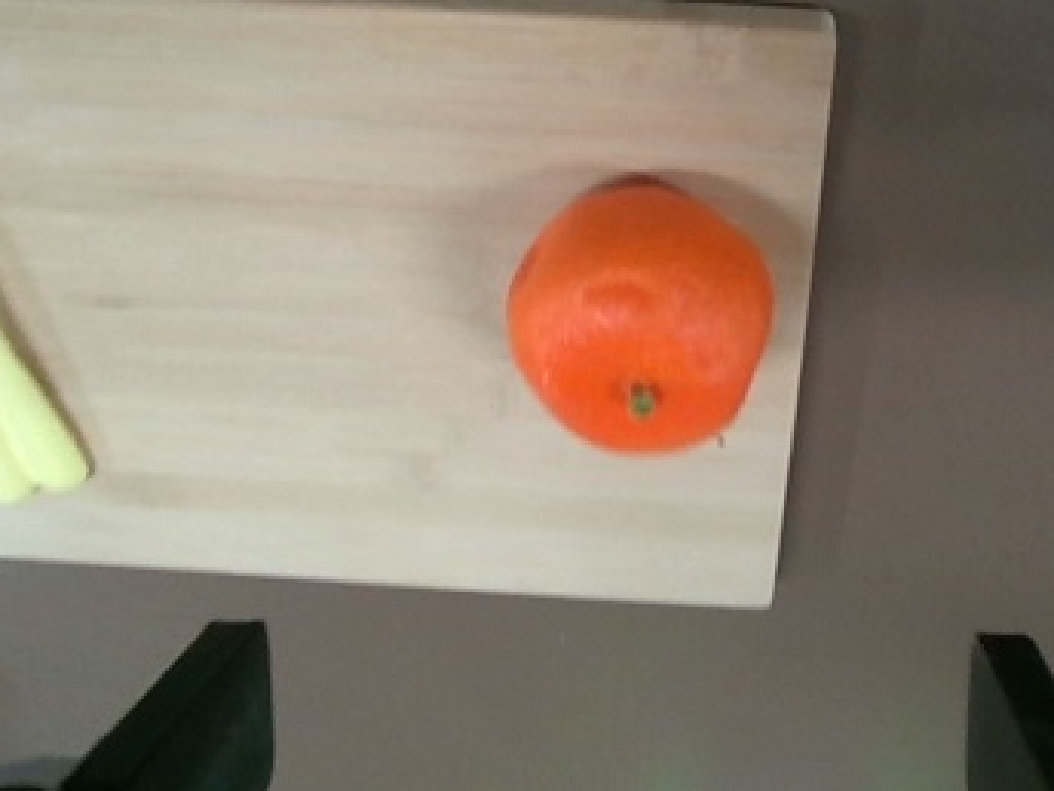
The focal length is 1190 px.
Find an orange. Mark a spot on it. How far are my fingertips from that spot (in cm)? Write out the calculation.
Where the fingertips would meet: pixel (621, 698), depth ≈ 16.4 cm
Orange: pixel (641, 295), depth ≈ 30.5 cm
Ahead = object depth - fingertip depth = 30.5 - 16.4 = 14.1 cm
Right of the fingertips ≈ -0.4 cm
Down from the fingertips ≈ -5.0 cm
Distance = √(ahead² + right² + down²) = √(14.1² + (-0.4)² + (-5.0)²) = 15.0 cm
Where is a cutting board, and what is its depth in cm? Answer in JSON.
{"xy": [261, 197], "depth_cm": 35.3}
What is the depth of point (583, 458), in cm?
41.0
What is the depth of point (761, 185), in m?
0.344
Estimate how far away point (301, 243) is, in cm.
36.2
